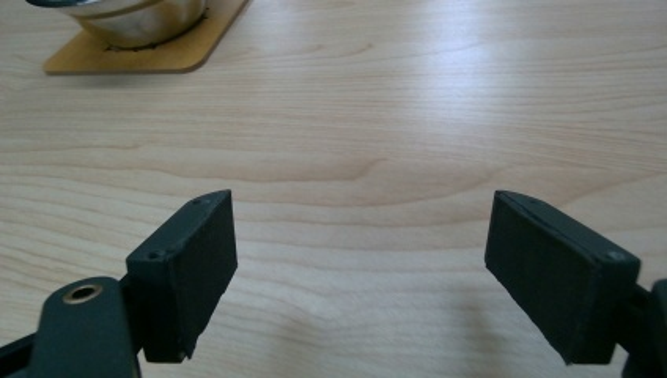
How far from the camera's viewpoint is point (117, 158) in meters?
0.188

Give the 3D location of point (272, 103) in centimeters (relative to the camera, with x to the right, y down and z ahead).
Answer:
(-3.4, -4.9, 19.6)

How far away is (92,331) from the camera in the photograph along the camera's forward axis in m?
0.052

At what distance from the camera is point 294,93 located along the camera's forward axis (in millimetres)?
199

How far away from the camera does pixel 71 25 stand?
1.014 feet

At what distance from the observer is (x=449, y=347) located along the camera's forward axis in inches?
4.26

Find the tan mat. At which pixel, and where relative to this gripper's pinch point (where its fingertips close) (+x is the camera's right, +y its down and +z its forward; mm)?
[164, 54], offset (-129, -102, 131)

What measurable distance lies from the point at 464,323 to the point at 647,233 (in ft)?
0.243

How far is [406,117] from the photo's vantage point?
0.567 feet

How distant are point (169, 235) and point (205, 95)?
16.2 centimetres

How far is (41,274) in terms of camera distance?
149 mm

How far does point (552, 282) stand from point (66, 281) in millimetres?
177

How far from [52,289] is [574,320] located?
0.183 metres

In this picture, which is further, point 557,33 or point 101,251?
point 557,33

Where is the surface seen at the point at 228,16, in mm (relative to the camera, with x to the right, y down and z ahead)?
(-81, -134, 265)

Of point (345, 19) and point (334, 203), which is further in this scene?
point (345, 19)

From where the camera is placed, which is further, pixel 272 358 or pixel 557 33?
pixel 557 33

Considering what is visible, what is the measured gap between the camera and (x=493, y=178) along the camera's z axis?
0.143 m
